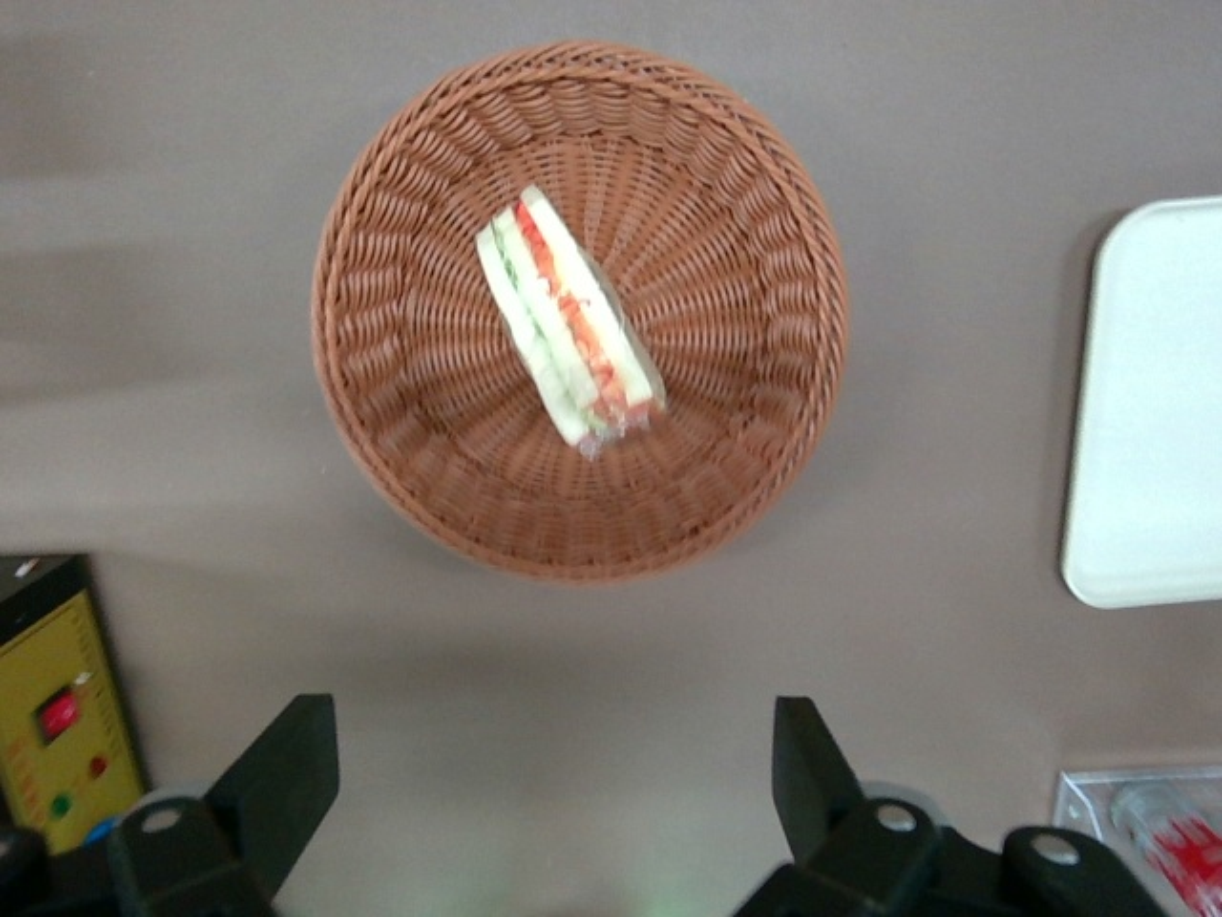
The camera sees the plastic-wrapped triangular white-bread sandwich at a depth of 35 cm.
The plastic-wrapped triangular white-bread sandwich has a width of 6 cm.
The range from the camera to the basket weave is 42 cm.
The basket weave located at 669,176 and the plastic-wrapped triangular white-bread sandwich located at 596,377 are 15 cm apart.
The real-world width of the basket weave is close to 29 cm.
